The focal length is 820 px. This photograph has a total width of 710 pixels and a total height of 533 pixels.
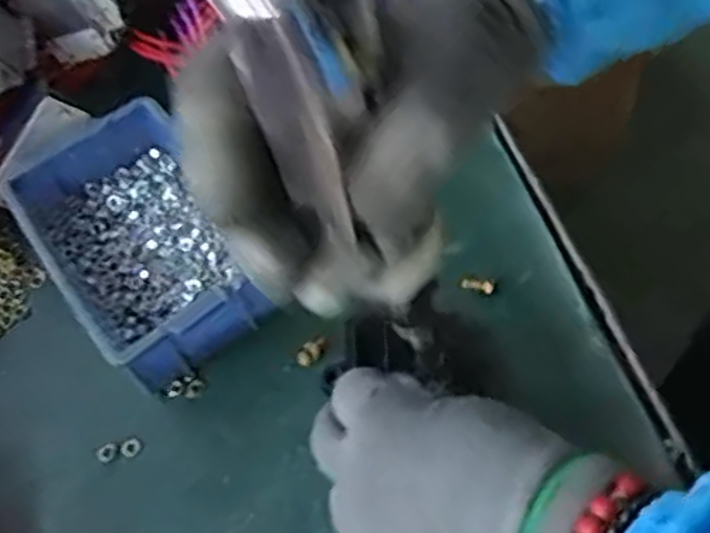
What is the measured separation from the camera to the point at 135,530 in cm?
39.0

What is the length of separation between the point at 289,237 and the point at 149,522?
0.231m

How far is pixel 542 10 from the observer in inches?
11.42

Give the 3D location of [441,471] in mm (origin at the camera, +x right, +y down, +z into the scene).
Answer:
(30, 72, 289)

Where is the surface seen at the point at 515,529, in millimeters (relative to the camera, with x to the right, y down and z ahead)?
(53, 88, 275)

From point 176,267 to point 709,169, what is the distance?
1137 mm

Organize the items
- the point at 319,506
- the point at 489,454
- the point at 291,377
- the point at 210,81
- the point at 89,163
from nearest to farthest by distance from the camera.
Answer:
the point at 210,81 → the point at 489,454 → the point at 319,506 → the point at 291,377 → the point at 89,163

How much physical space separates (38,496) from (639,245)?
1.152m

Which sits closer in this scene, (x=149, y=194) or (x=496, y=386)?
(x=496, y=386)

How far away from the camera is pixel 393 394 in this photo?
1.033 ft

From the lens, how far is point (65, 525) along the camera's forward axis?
395mm

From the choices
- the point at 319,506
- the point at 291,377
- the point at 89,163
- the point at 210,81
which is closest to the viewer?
the point at 210,81

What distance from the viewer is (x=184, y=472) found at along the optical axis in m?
0.404

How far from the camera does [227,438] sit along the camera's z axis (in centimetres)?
41.1

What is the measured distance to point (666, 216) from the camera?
4.461 feet

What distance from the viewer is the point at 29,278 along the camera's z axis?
47.1 centimetres

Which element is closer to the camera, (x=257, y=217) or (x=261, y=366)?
(x=257, y=217)

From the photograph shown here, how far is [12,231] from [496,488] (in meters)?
0.343

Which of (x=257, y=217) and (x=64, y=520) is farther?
(x=64, y=520)

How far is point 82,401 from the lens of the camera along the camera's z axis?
425 mm

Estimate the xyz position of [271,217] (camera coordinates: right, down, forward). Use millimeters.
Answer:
(-22, -13, 216)

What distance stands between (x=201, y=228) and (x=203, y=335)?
75 mm

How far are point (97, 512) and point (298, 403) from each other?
110 millimetres
